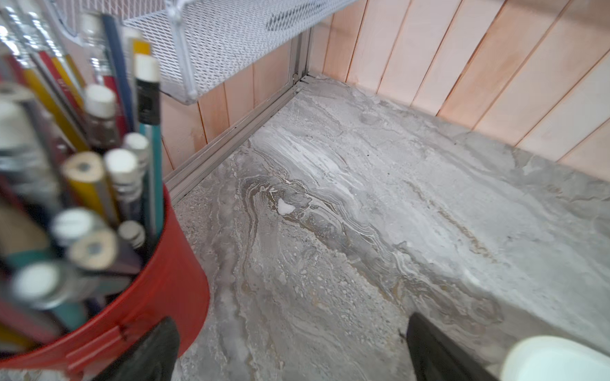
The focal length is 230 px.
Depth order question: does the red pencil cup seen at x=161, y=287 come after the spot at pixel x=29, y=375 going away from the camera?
no
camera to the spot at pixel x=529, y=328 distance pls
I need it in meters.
That's 0.212 m.
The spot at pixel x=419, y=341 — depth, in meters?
About 0.087 m.
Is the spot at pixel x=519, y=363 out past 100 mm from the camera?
yes
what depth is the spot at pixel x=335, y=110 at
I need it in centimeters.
Its depth is about 38.0 cm.
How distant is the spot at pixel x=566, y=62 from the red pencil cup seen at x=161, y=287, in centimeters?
Estimated: 51.6 cm.
